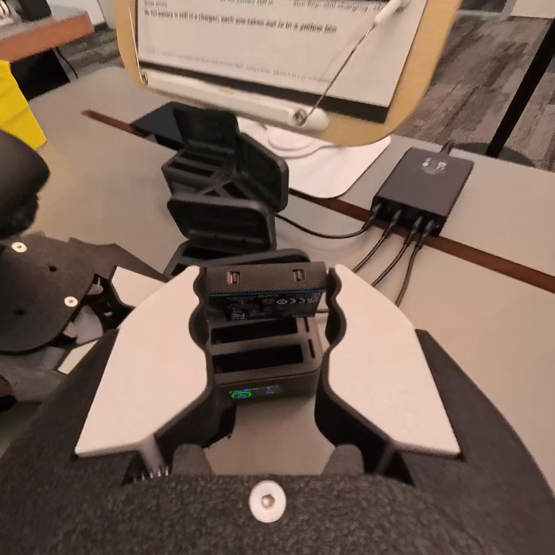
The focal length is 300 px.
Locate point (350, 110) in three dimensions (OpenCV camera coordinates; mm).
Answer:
(54, -125, 238)

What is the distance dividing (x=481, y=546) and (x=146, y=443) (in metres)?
0.059

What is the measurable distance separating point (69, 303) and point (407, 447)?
0.593ft

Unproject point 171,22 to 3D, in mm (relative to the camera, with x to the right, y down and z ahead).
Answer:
(-103, -242, 297)

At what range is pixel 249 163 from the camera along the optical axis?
29.3 cm

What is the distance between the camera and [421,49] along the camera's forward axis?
0.675 feet

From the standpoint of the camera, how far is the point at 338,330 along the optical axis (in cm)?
9.5

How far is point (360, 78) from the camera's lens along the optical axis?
225 mm

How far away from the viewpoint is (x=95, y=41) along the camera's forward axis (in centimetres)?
321.9

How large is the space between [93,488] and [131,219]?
344 millimetres

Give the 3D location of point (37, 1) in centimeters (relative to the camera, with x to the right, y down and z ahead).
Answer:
(-45.7, -51.9, 58.1)

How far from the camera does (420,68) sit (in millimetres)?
210

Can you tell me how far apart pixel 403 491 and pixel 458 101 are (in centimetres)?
239.4

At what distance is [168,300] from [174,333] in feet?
0.058

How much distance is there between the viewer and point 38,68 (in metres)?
0.684

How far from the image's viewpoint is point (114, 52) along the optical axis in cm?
300.9

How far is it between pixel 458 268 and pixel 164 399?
0.281 metres

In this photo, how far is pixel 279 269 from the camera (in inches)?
5.55
